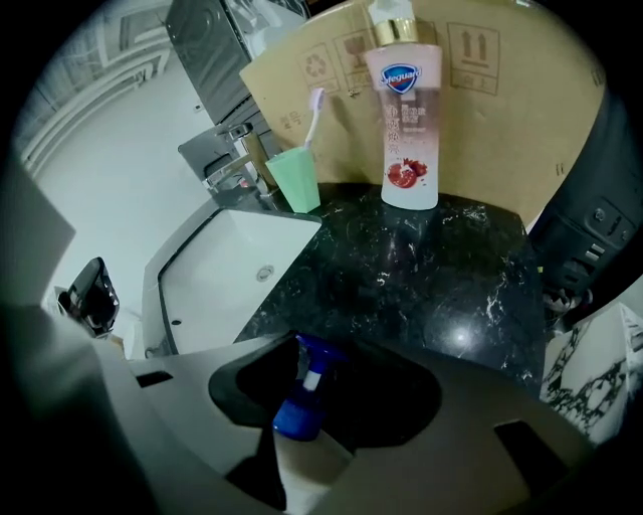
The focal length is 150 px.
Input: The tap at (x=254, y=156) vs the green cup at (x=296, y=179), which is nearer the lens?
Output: The green cup.
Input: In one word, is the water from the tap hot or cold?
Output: Can't tell; a photo doesn't show the water's temperature.
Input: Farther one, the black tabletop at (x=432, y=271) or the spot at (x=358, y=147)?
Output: The spot at (x=358, y=147).
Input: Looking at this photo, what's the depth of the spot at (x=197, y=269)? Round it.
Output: ~31 centimetres.
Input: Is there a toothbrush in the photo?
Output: Yes, there is.
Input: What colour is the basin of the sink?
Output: The basin of the sink is white.
